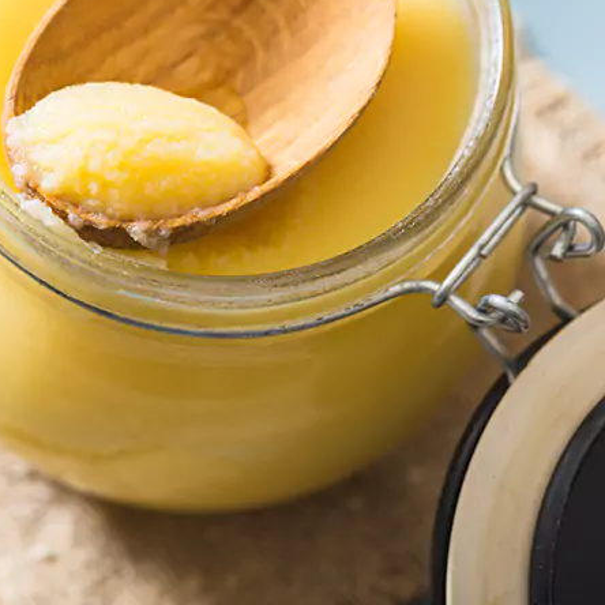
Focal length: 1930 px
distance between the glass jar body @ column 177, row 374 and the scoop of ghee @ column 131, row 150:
37 millimeters
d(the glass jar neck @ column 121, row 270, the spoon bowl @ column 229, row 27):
48 millimeters
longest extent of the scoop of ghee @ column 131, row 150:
38 millimeters
